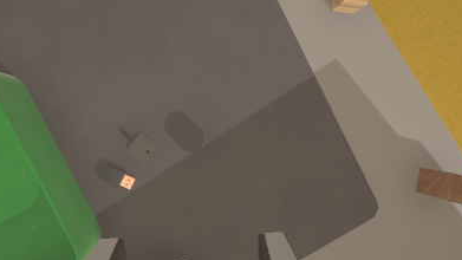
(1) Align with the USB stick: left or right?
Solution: Left
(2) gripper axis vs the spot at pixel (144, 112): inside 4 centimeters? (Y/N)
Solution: N
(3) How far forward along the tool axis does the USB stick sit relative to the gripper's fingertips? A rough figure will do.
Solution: Approximately 20 centimeters
